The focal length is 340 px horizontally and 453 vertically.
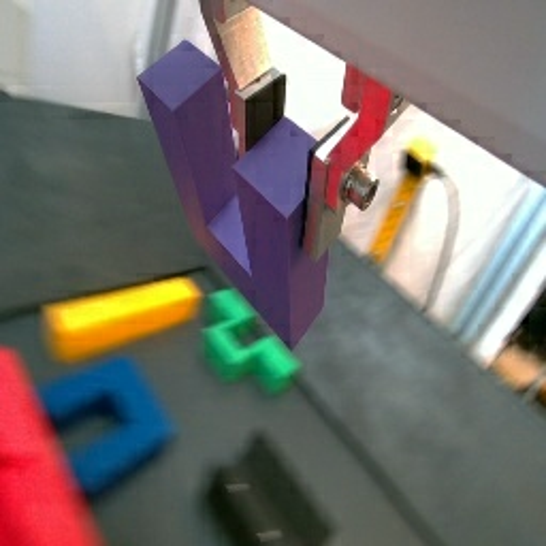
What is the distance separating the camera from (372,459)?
0.489m

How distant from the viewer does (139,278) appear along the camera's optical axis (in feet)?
1.776

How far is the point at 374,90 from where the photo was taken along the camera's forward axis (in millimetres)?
90

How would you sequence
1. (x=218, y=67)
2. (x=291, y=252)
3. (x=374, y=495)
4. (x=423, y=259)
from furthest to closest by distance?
(x=423, y=259), (x=374, y=495), (x=218, y=67), (x=291, y=252)

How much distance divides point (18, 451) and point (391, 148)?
2.083 ft

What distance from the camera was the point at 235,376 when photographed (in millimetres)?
491

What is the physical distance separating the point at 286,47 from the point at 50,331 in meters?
0.596

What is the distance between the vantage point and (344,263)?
0.602m

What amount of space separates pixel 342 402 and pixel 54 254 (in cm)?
44.5

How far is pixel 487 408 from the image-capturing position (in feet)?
1.584

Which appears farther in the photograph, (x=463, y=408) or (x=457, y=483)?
(x=463, y=408)

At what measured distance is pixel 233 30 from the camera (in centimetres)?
11.8

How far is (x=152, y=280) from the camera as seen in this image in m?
0.565

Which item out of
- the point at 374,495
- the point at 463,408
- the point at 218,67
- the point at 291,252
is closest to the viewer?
the point at 291,252

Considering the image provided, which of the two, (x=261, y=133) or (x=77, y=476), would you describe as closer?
(x=261, y=133)

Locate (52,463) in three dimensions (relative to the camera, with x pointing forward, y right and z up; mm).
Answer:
(268, -174, -115)

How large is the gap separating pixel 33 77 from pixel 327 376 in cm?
90.3

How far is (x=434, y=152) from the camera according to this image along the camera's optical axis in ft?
1.740

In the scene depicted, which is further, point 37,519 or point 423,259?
point 423,259

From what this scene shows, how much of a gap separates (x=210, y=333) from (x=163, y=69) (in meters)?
0.362

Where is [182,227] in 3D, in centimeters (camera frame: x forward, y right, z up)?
(61.5, -15.5, 6.7)

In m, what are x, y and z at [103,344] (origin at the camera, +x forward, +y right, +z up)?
(0.428, -0.210, -0.067)

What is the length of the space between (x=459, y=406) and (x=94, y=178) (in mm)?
598
